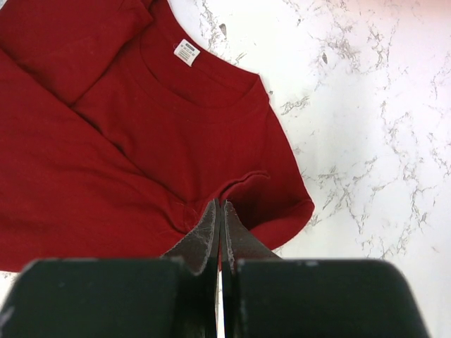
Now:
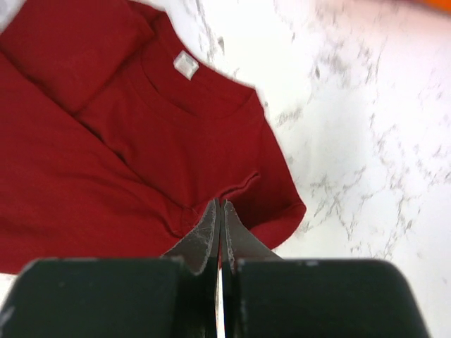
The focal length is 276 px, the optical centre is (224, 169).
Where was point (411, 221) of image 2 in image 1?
[426, 213]
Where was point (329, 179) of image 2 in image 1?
[338, 170]
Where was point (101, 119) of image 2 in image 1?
[98, 109]
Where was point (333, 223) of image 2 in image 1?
[343, 216]
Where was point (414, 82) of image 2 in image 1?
[427, 67]
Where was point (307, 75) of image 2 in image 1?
[314, 61]
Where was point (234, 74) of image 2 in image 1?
[237, 62]
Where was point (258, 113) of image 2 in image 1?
[262, 101]
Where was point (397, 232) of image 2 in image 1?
[411, 225]
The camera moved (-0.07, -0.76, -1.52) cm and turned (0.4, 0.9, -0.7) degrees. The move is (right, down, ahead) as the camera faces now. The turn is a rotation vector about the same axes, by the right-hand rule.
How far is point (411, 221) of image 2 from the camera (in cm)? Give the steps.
Same point in image 1: (426, 213)
Lens distortion: small
Without the rotation = (426, 213) rotated by (-0.4, -0.9, 0.7) degrees = (419, 217)
Disparity in x = 419 − 411 = 8 px, too small to triangulate
Depth by eye ≈ 34.8 cm
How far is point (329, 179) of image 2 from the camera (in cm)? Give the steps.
Same point in image 1: (338, 170)
Lens distortion: small
Without the rotation = (338, 170) rotated by (-0.4, -0.9, 0.7) degrees = (333, 173)
Disparity in y = 173 − 179 = -6 px, too small to triangulate
Depth by eye ≈ 34.5 cm
